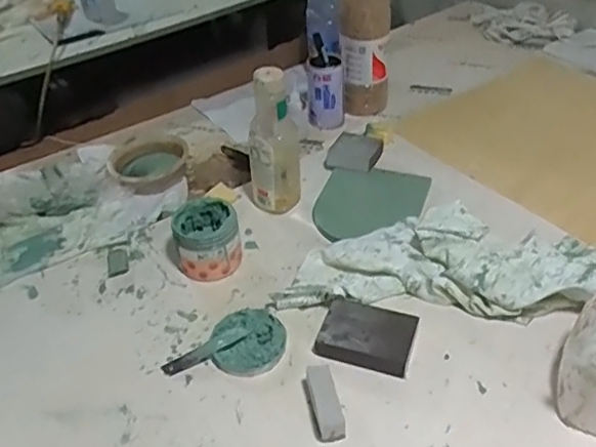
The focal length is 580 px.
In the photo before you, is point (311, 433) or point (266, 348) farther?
point (266, 348)

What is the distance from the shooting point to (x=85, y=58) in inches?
50.85

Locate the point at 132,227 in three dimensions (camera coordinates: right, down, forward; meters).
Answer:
(-0.229, 0.005, 0.803)

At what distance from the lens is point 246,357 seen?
2.051 ft

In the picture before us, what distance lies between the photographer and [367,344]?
618mm

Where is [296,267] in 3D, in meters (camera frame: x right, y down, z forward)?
(-0.002, 0.055, 0.737)

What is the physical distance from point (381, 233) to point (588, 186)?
1.114ft

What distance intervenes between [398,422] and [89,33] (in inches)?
45.23

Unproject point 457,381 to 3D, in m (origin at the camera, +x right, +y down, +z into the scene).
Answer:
(0.167, 0.166, 0.606)

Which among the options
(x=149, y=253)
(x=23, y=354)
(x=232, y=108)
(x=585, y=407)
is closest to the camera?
(x=585, y=407)

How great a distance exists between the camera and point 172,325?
0.673 meters

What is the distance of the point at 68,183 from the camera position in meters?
0.824

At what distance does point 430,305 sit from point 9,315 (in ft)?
1.658

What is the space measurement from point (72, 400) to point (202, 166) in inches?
18.66

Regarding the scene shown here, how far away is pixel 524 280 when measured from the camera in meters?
0.650

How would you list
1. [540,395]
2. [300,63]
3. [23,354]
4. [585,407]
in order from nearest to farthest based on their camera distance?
[585,407]
[540,395]
[23,354]
[300,63]

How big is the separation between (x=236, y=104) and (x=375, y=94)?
26.5 cm

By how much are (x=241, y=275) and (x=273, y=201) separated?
0.437ft

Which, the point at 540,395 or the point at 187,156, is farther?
the point at 187,156

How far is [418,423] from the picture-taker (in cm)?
56.7

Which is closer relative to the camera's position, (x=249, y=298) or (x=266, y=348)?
(x=266, y=348)

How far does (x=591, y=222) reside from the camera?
78.0cm

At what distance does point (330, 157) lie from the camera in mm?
900
